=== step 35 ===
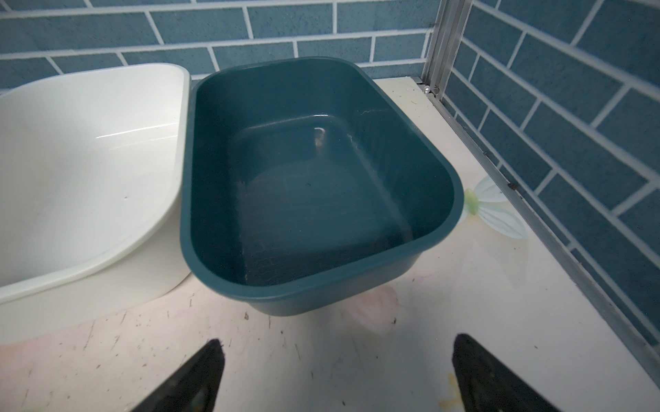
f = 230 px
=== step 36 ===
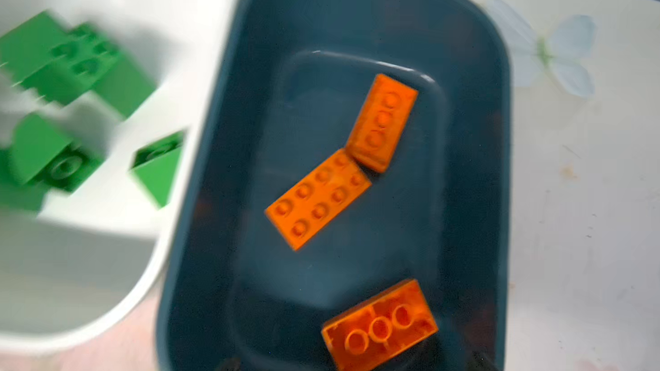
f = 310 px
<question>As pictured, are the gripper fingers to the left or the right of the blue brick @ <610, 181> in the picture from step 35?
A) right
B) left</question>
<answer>B</answer>
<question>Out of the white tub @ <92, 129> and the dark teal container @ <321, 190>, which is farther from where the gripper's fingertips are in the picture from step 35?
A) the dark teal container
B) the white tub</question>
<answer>B</answer>
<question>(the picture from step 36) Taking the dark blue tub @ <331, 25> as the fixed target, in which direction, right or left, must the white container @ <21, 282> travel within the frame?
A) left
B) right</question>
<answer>B</answer>
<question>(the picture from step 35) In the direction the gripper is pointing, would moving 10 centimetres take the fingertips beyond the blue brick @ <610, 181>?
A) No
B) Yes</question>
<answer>A</answer>
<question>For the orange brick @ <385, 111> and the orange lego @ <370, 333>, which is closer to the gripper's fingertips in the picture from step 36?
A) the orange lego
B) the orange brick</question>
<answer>A</answer>
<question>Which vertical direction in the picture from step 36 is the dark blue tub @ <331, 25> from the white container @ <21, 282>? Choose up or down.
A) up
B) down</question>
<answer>A</answer>
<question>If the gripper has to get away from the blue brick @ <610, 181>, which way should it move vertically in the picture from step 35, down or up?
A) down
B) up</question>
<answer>A</answer>
